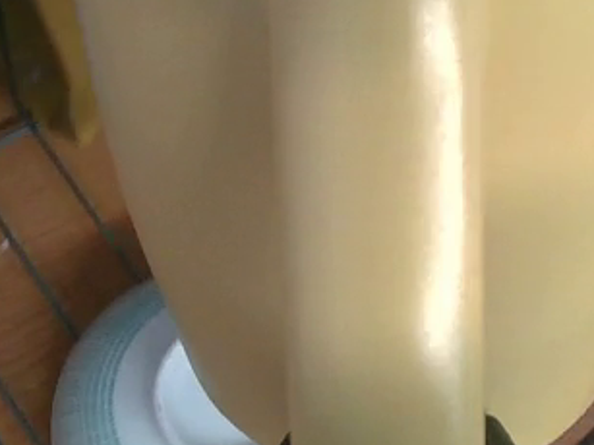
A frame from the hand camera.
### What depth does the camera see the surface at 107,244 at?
0.331 meters from the camera.

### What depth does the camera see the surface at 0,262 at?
0.320 meters from the camera.

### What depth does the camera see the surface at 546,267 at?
0.081 meters from the camera.

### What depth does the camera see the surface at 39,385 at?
0.310 meters from the camera.

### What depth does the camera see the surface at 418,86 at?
0.053 meters from the camera.

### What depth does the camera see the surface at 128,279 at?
0.329 meters from the camera.

